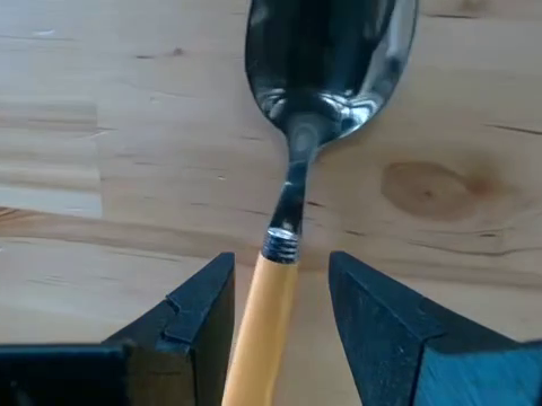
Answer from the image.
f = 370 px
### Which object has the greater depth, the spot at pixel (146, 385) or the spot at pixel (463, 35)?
The spot at pixel (463, 35).

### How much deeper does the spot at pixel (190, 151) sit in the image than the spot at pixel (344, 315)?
2.9 centimeters.

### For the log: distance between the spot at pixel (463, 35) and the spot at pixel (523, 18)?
1.4 centimeters.

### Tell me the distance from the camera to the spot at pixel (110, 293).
14.4 centimeters.

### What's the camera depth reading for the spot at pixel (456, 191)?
11.5 centimeters.

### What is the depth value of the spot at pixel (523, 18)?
9.9 centimeters.

